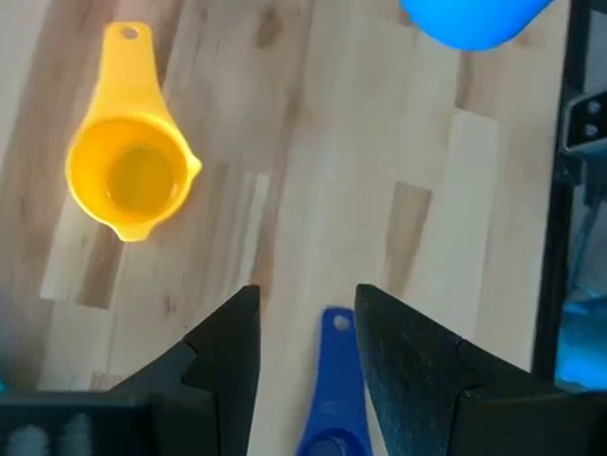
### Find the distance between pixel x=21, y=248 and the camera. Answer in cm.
The camera is separated from pixel x=21, y=248 by 26.2 cm.

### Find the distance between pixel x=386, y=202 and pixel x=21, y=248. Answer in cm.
The Euclidean distance from pixel x=386, y=202 to pixel x=21, y=248 measures 25.5 cm.

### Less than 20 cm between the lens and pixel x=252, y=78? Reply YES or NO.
NO

